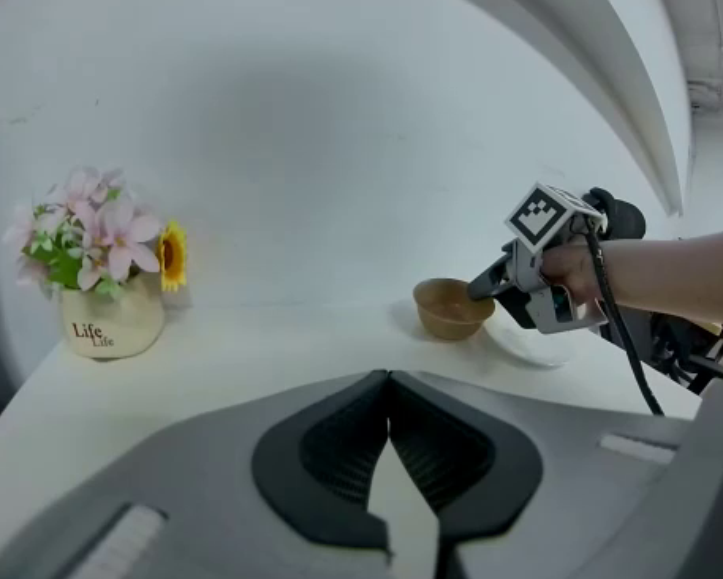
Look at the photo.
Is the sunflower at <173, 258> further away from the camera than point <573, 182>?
no
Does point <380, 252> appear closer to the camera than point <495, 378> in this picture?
no
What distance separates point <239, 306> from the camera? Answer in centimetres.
approx. 33.9cm
